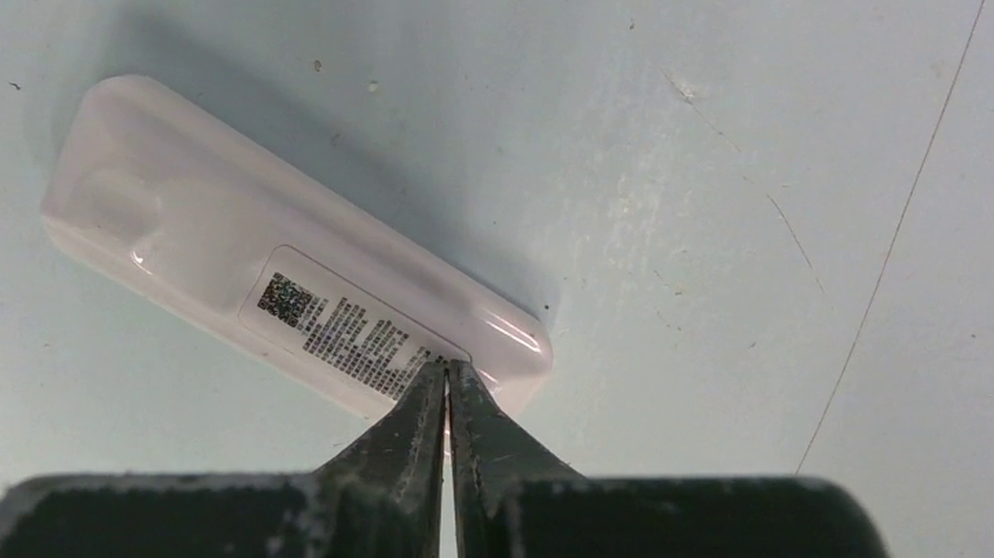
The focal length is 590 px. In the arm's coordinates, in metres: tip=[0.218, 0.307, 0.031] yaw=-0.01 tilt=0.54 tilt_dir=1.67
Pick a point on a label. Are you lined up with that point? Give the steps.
Label: at (307, 308)
Spot straight below the gripper: (450, 340)
Error right in the picture ~ -0.033 m
Error up in the picture ~ 0.018 m
Picture right, in the arm's axes = (cos(yaw), sin(yaw)) = (cos(-0.01), sin(-0.01)) = (1.000, -0.010)
Picture up, in the arm's axes = (-sin(yaw), cos(yaw)) = (0.010, 1.000)
Move = error right * picture right + error up * picture up = -0.033 * (1.000, -0.010) + 0.018 * (0.010, 1.000) = (-0.033, 0.018) m
Target = tip + move = (0.218, 0.307) + (-0.033, 0.018) = (0.185, 0.325) m
Length of the move = sqrt((-0.033)**2 + 0.018**2) = 0.038 m
Lined up (within 0.02 m)? 0.038 >= 0.02, so no
